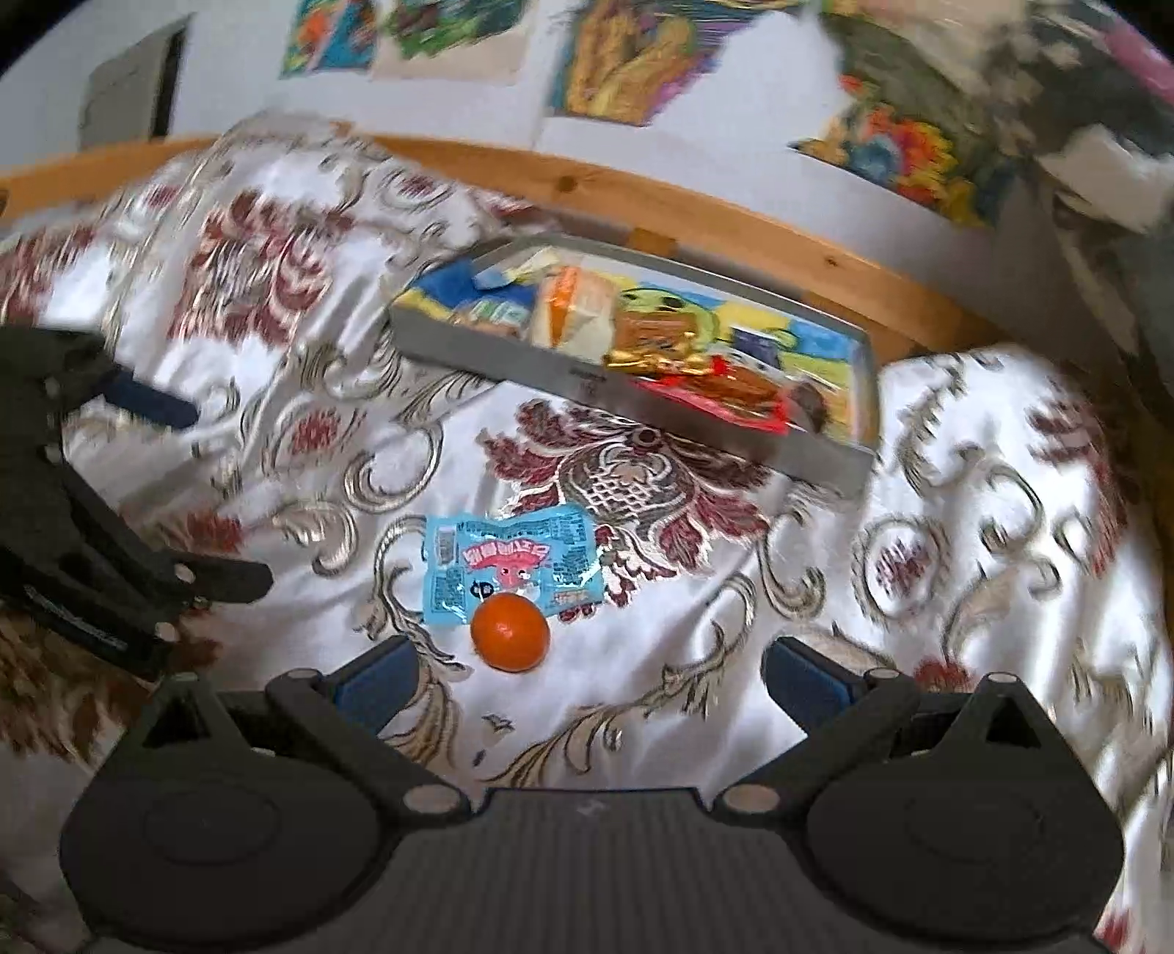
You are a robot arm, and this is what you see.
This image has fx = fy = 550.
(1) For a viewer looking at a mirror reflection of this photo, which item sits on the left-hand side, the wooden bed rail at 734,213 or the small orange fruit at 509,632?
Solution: the wooden bed rail
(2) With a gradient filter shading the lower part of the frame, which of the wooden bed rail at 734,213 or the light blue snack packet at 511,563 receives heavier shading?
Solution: the light blue snack packet
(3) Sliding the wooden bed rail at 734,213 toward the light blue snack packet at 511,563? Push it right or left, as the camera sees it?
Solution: left
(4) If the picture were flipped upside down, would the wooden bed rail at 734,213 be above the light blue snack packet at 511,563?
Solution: no
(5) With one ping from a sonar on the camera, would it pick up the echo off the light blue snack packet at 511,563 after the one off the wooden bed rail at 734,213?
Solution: no
